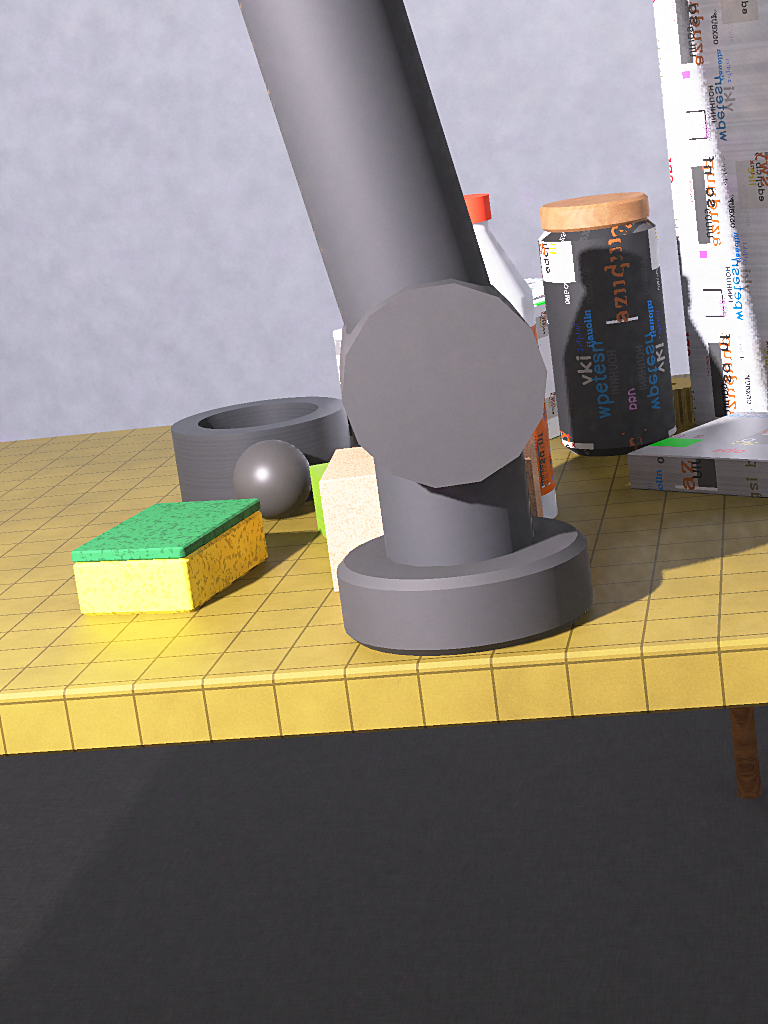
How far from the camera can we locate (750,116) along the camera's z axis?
46.80 inches

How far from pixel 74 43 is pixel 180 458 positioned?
300.7cm

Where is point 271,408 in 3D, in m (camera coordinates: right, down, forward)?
(-0.072, -0.066, 1.306)

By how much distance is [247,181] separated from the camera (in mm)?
4057

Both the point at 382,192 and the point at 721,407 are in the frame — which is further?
the point at 721,407

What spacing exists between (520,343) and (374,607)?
13.3 centimetres

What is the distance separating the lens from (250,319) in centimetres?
412.8

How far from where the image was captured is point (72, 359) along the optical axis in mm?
4248

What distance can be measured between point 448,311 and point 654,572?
0.191 metres

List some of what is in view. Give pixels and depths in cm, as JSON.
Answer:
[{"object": "jar", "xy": [606, 323], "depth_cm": 121.9}, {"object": "sponge", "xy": [169, 557], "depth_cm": 100.9}]

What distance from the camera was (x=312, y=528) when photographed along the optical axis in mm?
1161

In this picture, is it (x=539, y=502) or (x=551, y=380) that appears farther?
(x=551, y=380)

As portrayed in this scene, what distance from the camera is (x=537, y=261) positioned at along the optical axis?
3.951m

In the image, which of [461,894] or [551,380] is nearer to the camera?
[551,380]

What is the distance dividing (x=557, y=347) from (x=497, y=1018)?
36.02 inches

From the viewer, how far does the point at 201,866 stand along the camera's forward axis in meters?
2.415

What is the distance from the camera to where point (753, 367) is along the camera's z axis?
1233 mm

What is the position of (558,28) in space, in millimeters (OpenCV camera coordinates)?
(328, -909, 3830)
